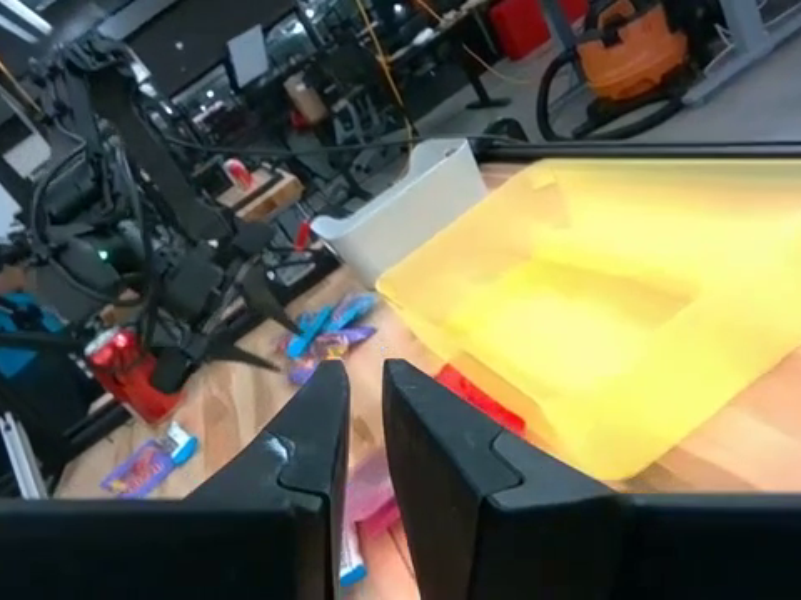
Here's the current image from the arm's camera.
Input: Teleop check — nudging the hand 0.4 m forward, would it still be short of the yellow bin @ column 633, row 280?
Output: no
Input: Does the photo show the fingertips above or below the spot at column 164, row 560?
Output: above
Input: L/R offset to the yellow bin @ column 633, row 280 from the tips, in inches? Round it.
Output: right: 8 in
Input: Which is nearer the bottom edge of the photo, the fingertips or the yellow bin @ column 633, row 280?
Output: the fingertips
